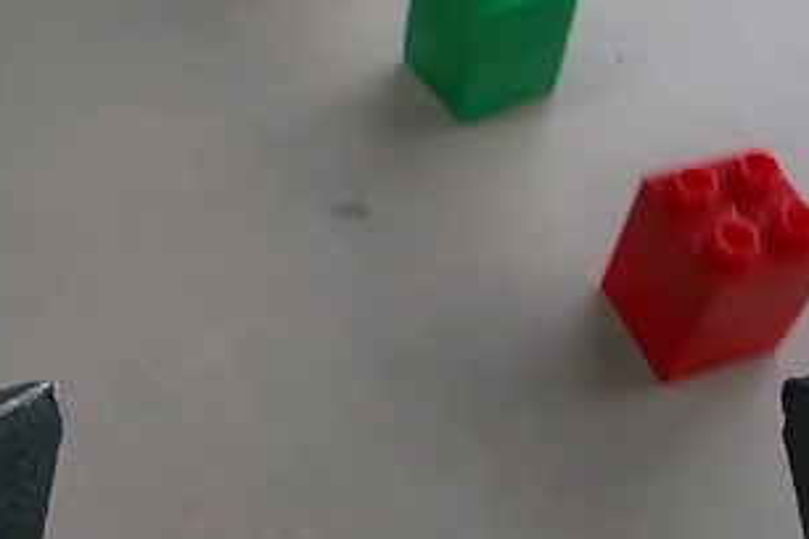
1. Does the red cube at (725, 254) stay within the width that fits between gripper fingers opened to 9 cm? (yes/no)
yes
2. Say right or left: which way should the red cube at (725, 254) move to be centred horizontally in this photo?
left
